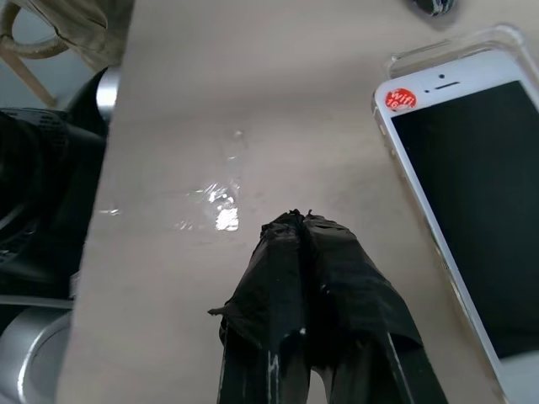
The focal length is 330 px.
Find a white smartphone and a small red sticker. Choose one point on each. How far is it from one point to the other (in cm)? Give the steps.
White smartphone: pixel (470, 109), depth ≈ 13.3 cm
Small red sticker: pixel (401, 98), depth ≈ 14.0 cm
Gap in the image plane ≈ 2.6 cm
Depth gap = 14.0 - 13.3 = 0.7 cm
Straight-line distance = √(gap in the image plane² + depth gap²) = √(2.6² + 0.7²) = 2.7 cm
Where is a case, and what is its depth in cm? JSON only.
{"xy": [504, 37], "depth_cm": 14.0}
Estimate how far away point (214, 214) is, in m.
0.143
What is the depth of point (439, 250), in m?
0.120
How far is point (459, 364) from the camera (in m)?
0.109
